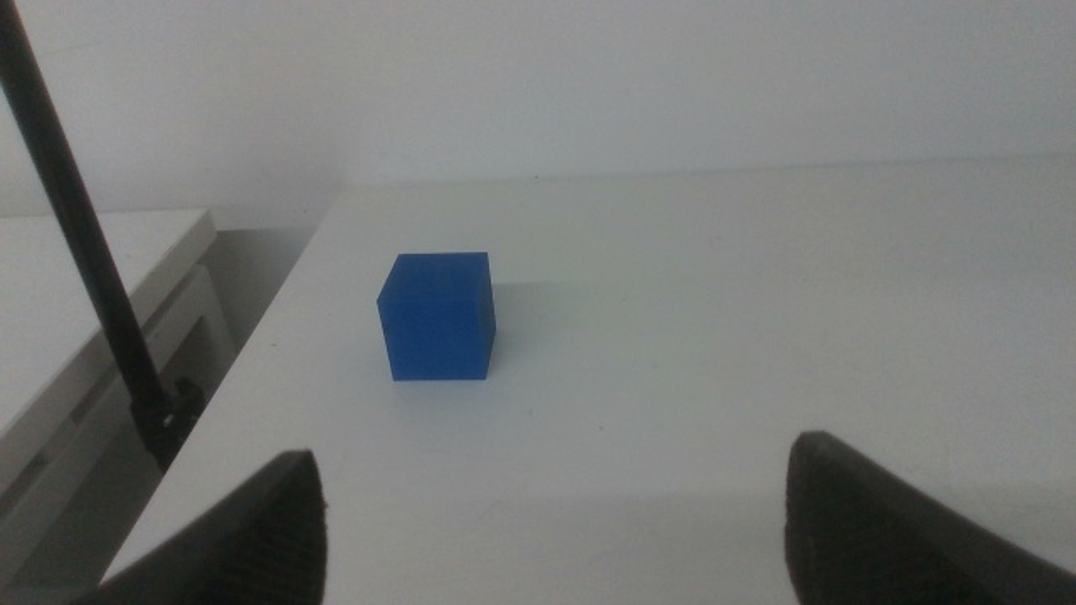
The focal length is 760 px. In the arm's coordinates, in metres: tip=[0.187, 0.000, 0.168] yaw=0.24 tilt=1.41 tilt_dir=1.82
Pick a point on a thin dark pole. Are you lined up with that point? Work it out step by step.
Thin dark pole: pixel (84, 252)
Going straight down, the gripper lands: below the image
Error right in the image ≈ -0.252 m
Error up in the image ≈ 0.285 m
Image right, in the arm's axes = (cos(yaw), sin(yaw)) = (cos(0.24), sin(0.24)) = (0.971, 0.238)
Image up, in the arm's axes = (-sin(yaw), cos(yaw)) = (-0.238, 0.971)
Move = error right × image right + error up × image up = -0.252 × (0.971, 0.238) + 0.285 × (-0.238, 0.971) = (-0.313, 0.217) m
New position = tip + move = (0.187, 0.000) + (-0.313, 0.217) = (-0.126, 0.217) m
Distance to move = √((-0.313)² + 0.217²) = 0.381 m
Lined up (within 0.02 m)? 0.381 ≥ 0.02, so no
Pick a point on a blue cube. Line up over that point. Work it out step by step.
Blue cube: pixel (439, 316)
Going straight down, the gripper lands: below the image
Error right in the image ≈ -0.056 m
Error up in the image ≈ 0.227 m
Image right, in the arm's axes = (cos(yaw), sin(yaw)) = (cos(0.24), sin(0.24)) = (0.971, 0.238)
Image up, in the arm's axes = (-sin(yaw), cos(yaw)) = (-0.238, 0.971)
Move = error right × image right + error up × image up = -0.056 × (0.971, 0.238) + 0.227 × (-0.238, 0.971) = (-0.108, 0.207) m
New position = tip + move = (0.187, 0.000) + (-0.108, 0.207) = (0.079, 0.207) m
Distance to move = √((-0.108)² + 0.207²) = 0.233 m
Lined up already (within 0.02 m)? 0.233 ≥ 0.02, so no
